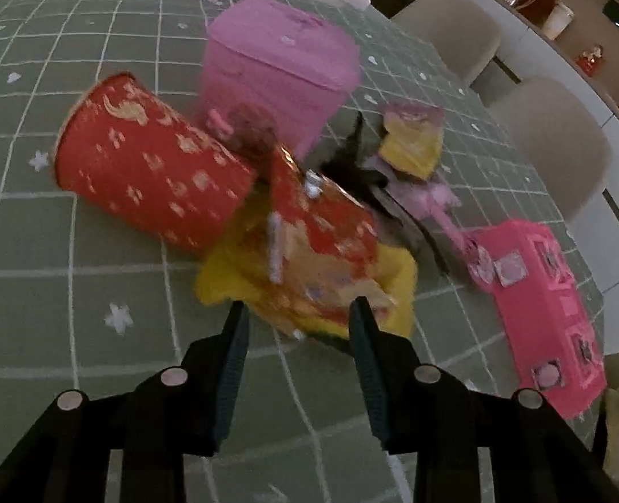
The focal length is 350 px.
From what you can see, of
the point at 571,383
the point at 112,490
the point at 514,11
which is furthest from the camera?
the point at 514,11

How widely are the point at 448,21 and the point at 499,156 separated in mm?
797

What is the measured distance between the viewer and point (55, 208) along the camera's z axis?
14.9 centimetres

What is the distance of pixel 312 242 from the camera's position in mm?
161

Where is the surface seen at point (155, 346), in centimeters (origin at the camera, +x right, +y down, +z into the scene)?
(-6.8, 4.3, 14.3)

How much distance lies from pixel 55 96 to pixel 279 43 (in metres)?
0.169

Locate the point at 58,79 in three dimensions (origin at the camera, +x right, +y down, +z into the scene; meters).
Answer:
(-0.187, -0.124, 0.188)

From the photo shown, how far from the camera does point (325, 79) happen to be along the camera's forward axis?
5.88 inches

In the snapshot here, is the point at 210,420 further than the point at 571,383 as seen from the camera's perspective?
No

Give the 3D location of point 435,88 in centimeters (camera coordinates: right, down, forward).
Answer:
(18.5, -23.2, 44.6)

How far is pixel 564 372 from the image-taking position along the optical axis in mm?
202

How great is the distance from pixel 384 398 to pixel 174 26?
356 mm

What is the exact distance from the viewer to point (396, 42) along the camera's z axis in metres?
0.502

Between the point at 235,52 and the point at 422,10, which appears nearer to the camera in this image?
the point at 235,52

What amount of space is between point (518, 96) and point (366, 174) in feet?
2.753

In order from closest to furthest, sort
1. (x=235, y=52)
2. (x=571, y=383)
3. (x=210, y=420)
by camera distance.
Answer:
(x=210, y=420) → (x=235, y=52) → (x=571, y=383)

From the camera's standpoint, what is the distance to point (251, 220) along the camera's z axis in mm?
172

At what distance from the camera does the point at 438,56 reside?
0.564 metres

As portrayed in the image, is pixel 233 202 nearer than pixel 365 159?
Yes

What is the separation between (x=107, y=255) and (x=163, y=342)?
0.052 metres

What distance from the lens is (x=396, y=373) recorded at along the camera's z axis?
0.277 feet

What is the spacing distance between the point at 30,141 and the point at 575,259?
1.909 feet

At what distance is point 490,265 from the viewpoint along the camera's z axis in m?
0.252
